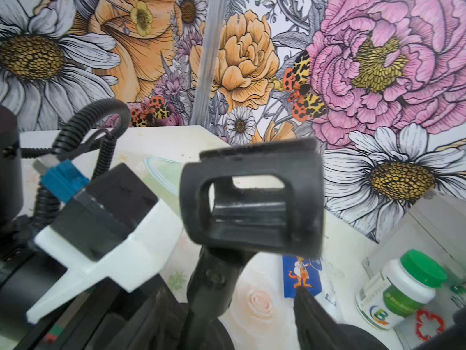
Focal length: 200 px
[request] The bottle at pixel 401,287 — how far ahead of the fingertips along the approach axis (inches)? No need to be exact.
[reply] About 4 in
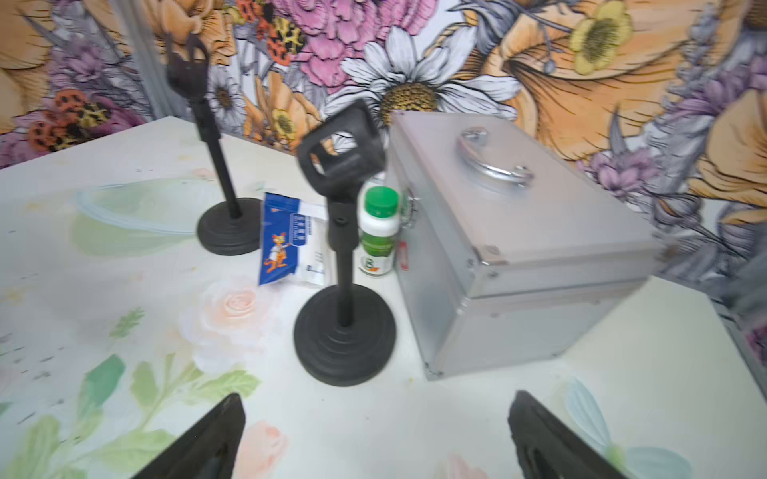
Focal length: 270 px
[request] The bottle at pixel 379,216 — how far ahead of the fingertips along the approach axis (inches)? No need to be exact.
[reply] About 9 in
